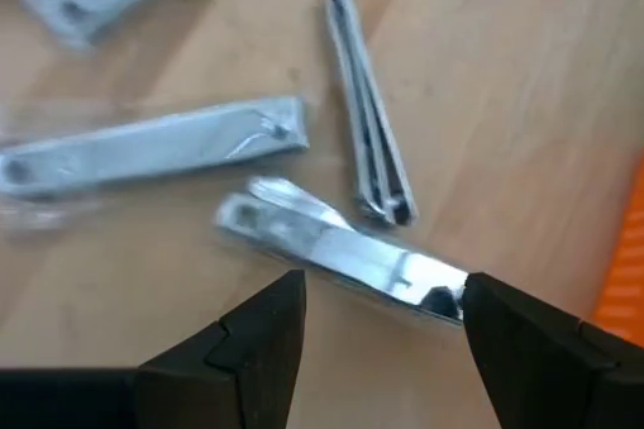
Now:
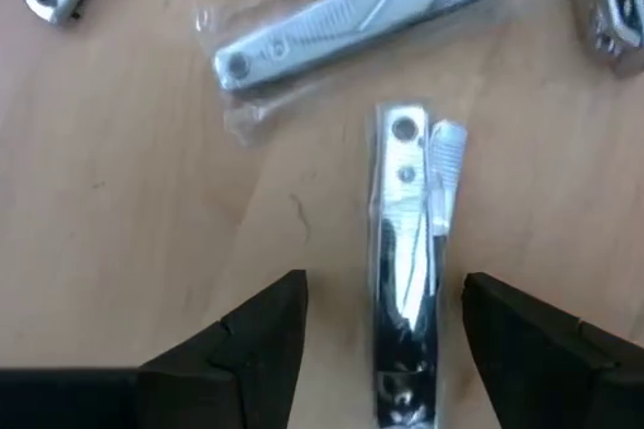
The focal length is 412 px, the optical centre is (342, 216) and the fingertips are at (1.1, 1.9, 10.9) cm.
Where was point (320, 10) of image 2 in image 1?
[116, 141]
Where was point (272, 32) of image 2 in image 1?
[63, 149]
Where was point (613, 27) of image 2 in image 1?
[364, 197]
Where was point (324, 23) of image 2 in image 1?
[119, 153]
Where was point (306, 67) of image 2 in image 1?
[96, 186]
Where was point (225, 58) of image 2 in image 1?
[5, 162]
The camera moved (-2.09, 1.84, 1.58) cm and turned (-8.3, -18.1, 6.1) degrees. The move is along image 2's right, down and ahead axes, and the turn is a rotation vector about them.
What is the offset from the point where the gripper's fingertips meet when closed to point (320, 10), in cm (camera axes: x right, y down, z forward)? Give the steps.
In image 1: (116, 141)
Lens distortion: small
Corrected for the turn = (116, 141) rotated by (8.3, 18.1, -6.1) degrees = (251, 105)
Parallax in y = 105 - 10 = 95 px
Pixels from centre = 105 - 216 = -111 px
Depth = (focal length * move down - pixels from centre * move ahead) / parallax = (412 * 1.84 - (-111) * 1.58) / 95 = (758.08 - (-175.38)) / 95 = 933.46 / 95 = 9.8 cm
Right of the camera = (x - centre x) * depth / focal length = (320 - 342) * 9.8 / 412 = -0.5 cm
Down from the camera = (y - centre y) * depth / focal length = (10 - 216) * 9.8 / 412 = -4.9 cm
Offset = (right, down, depth) - fingertips = (-0.5, -4.9, 9.8) - (1.1, 1.9, 10.9) = (-1.6, -6.8, -1.1) cm
Between the fingers? no
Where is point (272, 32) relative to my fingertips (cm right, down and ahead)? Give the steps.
In image 1: (63, 149)
Lens distortion: small
Corrected for the turn = (63, 149) rotated by (8.3, 18.1, -6.1) degrees = (212, 120)
Parallax in y = 120 - 32 = 88 px
Pixels from centre = 120 - 216 = -96 px
Depth = (focal length * move down - pixels from centre * move ahead) / parallax = (412 * 1.84 - (-96) * 1.58) / 88 = (758.08 - (-151.68)) / 88 = 909.76 / 88 = 10.3 cm
Right of the camera = (x - centre x) * depth / focal length = (272 - 342) * 10.3 / 412 = -1.8 cm
Down from the camera = (y - centre y) * depth / focal length = (32 - 216) * 10.3 / 412 = -4.6 cm
Offset = (right, down, depth) - fingertips = (-1.8, -4.6, 10.3) - (1.1, 1.9, 10.9) = (-2.9, -6.5, -0.6) cm
Between the fingers? no
